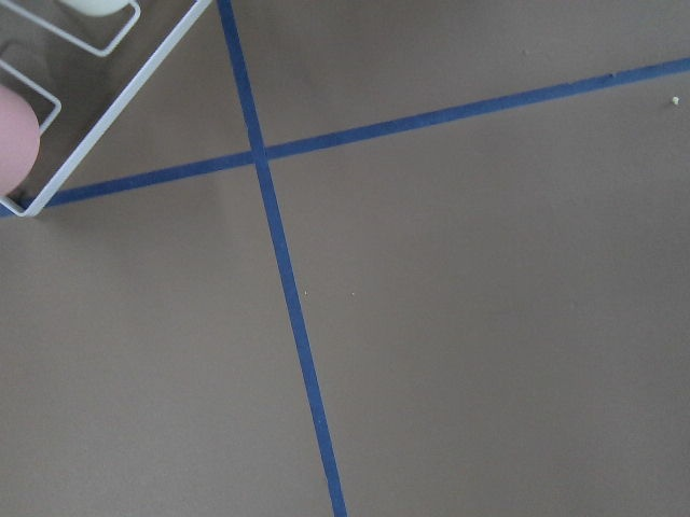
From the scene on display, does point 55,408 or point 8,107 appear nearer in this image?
point 8,107

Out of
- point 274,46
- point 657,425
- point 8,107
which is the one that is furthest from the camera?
point 657,425

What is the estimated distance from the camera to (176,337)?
0.373 meters

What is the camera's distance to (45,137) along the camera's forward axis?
0.360 meters

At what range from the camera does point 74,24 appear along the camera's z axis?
35.5 centimetres

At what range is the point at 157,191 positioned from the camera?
14.39 inches

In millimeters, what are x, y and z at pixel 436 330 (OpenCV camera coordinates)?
(68, 52, 378)

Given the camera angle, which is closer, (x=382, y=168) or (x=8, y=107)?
(x=8, y=107)

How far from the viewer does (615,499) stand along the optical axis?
0.391m

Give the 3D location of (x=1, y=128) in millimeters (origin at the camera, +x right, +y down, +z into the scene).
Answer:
(-192, -74, 278)

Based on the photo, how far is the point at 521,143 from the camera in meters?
0.369

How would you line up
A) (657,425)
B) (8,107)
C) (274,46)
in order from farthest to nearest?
(657,425)
(274,46)
(8,107)

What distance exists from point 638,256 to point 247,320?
0.298 meters

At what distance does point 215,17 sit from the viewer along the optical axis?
1.176 ft

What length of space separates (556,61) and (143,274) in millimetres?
340

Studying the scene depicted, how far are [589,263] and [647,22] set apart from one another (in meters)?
0.182

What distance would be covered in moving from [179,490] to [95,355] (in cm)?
12.0

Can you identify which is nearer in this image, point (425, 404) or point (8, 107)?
point (8, 107)

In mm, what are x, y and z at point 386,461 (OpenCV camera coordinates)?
(31, 153, 384)

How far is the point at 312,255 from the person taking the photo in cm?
37.1

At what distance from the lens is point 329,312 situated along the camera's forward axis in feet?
1.230

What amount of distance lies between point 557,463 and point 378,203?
0.802ft

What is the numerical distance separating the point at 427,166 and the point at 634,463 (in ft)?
0.924
